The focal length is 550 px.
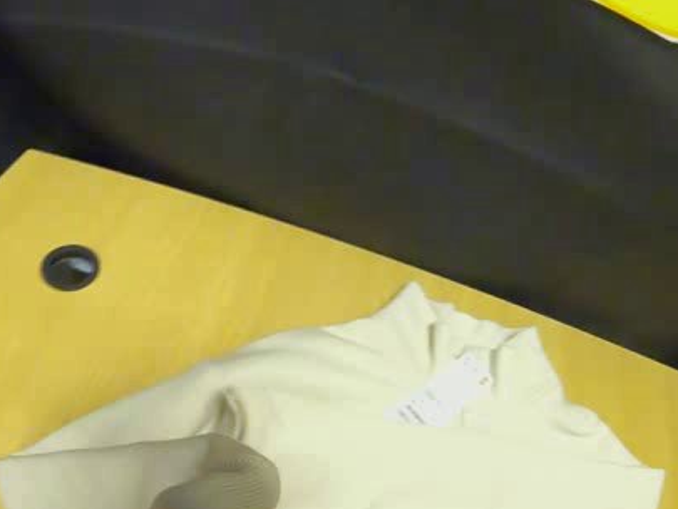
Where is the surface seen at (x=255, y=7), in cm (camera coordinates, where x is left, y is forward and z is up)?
(5.5, 38.3, 22.5)

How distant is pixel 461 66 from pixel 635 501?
496mm

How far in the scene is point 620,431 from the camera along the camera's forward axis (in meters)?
0.50

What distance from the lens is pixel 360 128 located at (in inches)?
17.63

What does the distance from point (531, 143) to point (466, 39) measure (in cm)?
10.9

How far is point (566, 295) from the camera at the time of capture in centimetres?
53.6

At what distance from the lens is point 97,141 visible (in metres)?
0.53

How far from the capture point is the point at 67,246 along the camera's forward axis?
1.507 ft

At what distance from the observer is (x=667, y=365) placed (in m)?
0.59

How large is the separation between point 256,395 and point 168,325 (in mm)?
108

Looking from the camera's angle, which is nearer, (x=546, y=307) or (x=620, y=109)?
(x=620, y=109)

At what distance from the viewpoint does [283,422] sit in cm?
37.3

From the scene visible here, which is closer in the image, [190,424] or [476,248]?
[190,424]

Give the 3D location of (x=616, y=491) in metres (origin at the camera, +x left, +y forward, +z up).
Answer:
(-0.297, 0.442, -0.250)

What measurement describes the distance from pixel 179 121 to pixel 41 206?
0.585 feet

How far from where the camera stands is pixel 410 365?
45.7cm

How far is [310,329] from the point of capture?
45.5 centimetres

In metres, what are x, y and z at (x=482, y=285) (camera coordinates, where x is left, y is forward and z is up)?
(-0.155, 0.557, -0.034)

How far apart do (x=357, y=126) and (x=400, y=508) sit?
346 mm

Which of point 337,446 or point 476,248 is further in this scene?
point 476,248

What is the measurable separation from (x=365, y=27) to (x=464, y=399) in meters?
0.35
